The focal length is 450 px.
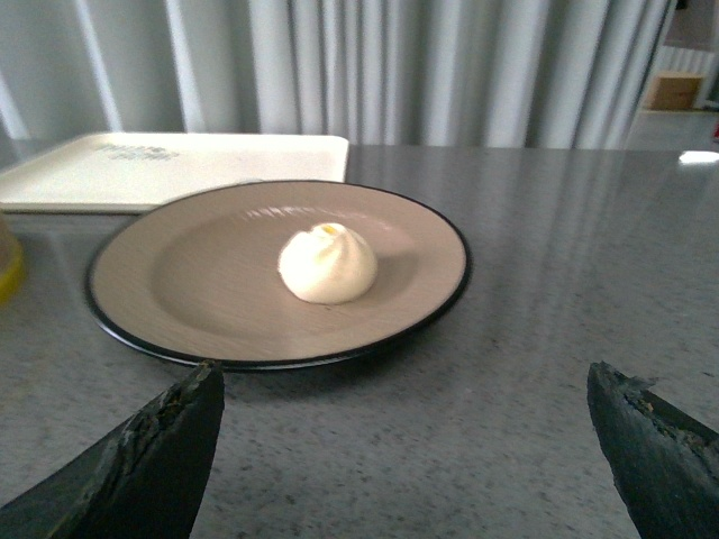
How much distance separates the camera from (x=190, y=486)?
8.6 centimetres

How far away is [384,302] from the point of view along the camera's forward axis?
0.262 meters

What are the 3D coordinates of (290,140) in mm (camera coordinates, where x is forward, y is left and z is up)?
(649, 101, 195)

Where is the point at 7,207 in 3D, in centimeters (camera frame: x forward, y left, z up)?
(43.1, 34.3, 6.6)

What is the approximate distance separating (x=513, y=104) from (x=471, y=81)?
71 millimetres

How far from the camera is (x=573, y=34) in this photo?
1.981 feet

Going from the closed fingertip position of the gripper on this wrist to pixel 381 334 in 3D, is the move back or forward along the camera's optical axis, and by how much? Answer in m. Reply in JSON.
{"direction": "forward", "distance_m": 0.106}

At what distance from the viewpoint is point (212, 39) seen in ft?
2.041

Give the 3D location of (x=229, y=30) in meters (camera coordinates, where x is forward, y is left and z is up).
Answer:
(0.631, 0.185, 0.347)

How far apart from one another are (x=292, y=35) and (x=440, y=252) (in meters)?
0.483

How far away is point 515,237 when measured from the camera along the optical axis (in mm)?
398

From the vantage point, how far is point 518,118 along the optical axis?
651mm

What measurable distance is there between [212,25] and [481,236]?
492 mm

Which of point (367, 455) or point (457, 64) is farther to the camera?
point (457, 64)

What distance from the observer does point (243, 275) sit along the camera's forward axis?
301 millimetres

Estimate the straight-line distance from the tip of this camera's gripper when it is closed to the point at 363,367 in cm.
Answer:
14.8

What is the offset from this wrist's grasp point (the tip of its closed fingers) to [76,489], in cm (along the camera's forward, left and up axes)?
(-3.7, 4.8, -0.8)

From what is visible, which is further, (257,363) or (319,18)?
(319,18)

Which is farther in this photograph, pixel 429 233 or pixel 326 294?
pixel 429 233

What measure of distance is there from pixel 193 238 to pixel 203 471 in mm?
246

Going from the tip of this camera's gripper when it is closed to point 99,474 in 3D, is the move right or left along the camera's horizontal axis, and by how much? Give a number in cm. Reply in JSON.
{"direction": "left", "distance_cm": 4.6}

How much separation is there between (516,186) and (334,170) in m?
0.221

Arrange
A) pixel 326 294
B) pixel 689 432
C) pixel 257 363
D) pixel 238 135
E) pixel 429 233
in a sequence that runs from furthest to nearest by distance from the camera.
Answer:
1. pixel 238 135
2. pixel 429 233
3. pixel 326 294
4. pixel 257 363
5. pixel 689 432

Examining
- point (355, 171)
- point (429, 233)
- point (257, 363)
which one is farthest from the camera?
point (355, 171)

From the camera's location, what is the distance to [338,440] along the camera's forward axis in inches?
8.00

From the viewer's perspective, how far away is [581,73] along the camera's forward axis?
0.623 metres
